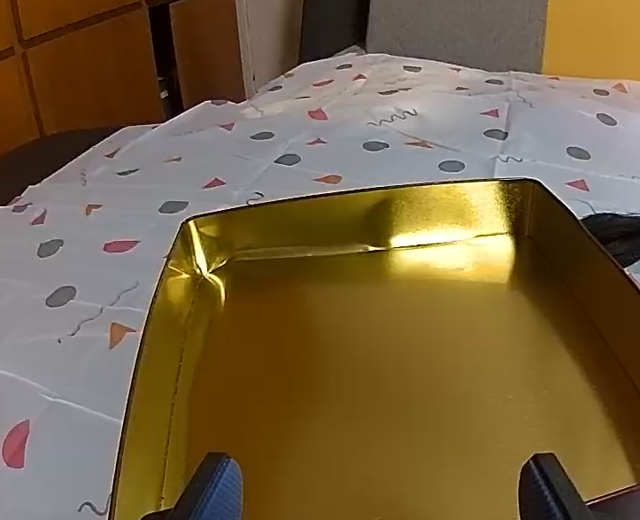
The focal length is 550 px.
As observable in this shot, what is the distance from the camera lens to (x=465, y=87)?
2.535 feet

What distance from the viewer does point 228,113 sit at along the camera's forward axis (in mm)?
778

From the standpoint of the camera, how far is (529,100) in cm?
67.9

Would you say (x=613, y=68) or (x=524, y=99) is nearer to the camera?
(x=524, y=99)

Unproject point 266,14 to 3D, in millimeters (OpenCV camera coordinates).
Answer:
(-169, -723, 1487)

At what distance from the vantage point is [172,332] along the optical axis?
1.091 feet

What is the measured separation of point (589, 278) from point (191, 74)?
1.249 metres

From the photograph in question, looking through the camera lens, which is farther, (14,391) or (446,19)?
(446,19)

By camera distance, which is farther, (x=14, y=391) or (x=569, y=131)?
(x=569, y=131)

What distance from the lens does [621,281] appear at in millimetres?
284

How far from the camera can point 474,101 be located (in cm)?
69.6

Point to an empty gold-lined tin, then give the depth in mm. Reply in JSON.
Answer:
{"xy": [392, 370], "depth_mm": 314}

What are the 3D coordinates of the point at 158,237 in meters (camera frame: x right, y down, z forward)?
(-0.148, -0.022, 0.483)

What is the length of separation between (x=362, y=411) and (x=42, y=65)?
3.187 feet

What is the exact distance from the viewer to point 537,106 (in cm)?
66.4

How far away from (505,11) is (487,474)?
3.218 ft

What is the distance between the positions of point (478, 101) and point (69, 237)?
1.754 feet

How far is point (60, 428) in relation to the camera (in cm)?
29.9
